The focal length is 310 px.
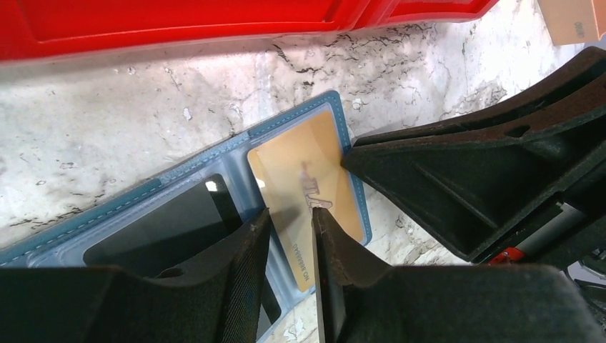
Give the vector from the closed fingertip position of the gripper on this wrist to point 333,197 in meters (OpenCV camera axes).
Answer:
(0.023, -0.006, 0.030)

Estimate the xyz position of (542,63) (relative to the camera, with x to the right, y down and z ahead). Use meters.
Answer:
(0.288, -0.135, 0.372)

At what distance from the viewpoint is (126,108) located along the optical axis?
0.11 metres

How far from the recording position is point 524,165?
131 mm

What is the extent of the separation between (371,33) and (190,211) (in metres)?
0.14

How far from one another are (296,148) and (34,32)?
0.353 feet

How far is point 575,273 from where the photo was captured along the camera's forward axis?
0.36m

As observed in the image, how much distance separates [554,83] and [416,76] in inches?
3.50

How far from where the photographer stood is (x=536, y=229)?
132 mm

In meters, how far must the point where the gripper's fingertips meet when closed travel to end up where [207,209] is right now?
0.04

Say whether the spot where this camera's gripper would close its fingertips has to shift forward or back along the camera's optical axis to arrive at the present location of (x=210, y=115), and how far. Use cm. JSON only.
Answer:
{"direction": "back", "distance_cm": 2.1}

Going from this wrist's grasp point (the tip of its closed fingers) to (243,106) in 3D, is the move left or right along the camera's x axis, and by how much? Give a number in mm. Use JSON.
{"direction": "left", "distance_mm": 20}

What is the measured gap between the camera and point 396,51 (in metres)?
0.20

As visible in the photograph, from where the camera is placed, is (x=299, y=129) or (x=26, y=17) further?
(x=299, y=129)

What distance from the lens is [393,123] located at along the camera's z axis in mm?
207

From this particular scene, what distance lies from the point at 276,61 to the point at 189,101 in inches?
1.79

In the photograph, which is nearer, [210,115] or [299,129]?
[210,115]

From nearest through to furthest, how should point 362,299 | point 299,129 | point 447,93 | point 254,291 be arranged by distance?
point 362,299 < point 254,291 < point 299,129 < point 447,93

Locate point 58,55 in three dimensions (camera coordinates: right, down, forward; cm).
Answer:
(-5.6, -2.7, 7.0)

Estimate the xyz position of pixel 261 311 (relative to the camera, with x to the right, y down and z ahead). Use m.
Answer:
(-0.023, 0.071, 0.161)

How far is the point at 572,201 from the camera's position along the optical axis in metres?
0.12

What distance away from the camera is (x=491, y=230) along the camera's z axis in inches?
5.53

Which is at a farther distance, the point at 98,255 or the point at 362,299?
the point at 98,255

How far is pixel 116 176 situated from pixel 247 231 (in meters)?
0.05

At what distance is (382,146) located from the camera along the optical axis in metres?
0.16

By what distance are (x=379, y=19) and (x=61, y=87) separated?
0.12 metres

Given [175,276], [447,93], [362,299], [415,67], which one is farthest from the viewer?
[447,93]
